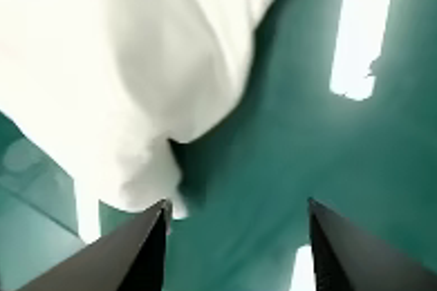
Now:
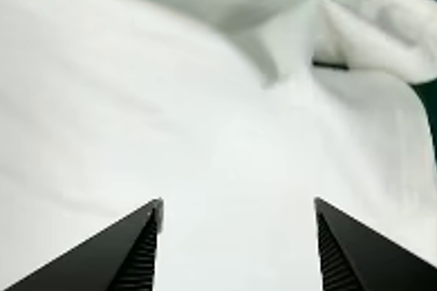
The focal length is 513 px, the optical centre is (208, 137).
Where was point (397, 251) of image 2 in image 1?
on the gripper
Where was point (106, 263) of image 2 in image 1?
on the gripper
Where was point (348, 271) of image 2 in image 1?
on the gripper
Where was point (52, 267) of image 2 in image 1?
on the gripper
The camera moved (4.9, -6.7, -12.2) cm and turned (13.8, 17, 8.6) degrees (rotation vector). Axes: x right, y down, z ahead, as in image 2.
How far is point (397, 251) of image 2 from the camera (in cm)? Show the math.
Same point in image 1: it moves with the camera, so can't triangulate
Depth by eye ≈ 12.3 cm
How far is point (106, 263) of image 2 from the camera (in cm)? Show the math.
Same point in image 1: it moves with the camera, so can't triangulate
Depth by eye ≈ 12.1 cm
